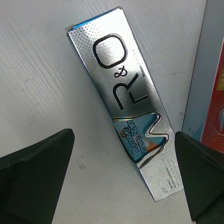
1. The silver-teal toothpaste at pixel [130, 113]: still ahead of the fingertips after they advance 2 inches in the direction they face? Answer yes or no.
no
